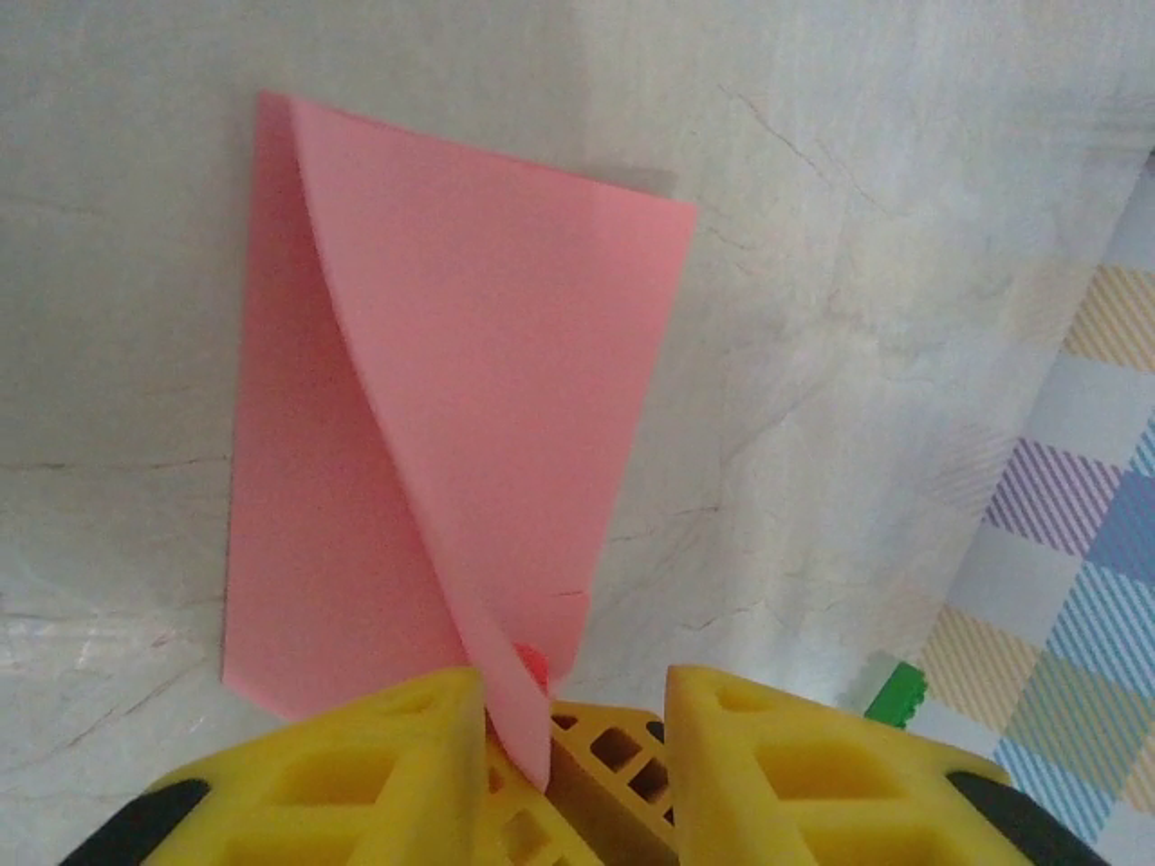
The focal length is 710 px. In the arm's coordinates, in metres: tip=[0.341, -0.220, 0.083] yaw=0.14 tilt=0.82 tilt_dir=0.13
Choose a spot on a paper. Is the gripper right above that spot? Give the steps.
Paper: at (470, 363)
Spot straight below the gripper: (327, 528)
Gap right in the picture ≈ 0.035 m
Gap up in the picture ≈ 0.023 m
Picture right, in the arm's axes = (cos(yaw), sin(yaw)) = (cos(0.14), sin(0.14)) = (0.990, 0.140)
Picture up, in the arm's axes = (-sin(yaw), cos(yaw)) = (-0.140, 0.990)
Move = gap right × picture right + gap up × picture up = 0.035 × (0.990, 0.140) + 0.023 × (-0.140, 0.990) = (0.031, 0.028) m
Goal = tip + move = (0.341, -0.220) + (0.031, 0.028) = (0.372, -0.192) m
Length of the move = √(0.031² + 0.028²) = 0.042 m
Lined up (within 0.02 m)? 0.042 ≥ 0.02, so no
